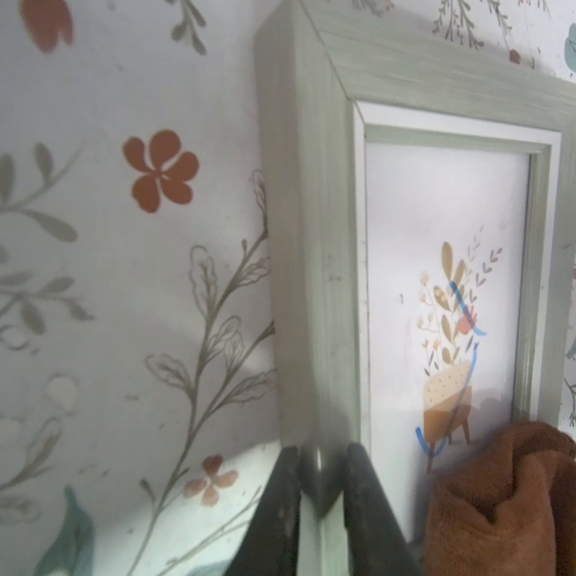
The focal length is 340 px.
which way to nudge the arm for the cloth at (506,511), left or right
right

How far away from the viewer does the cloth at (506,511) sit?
approximately 0.127m

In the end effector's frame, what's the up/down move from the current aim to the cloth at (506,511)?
down: 0.045m

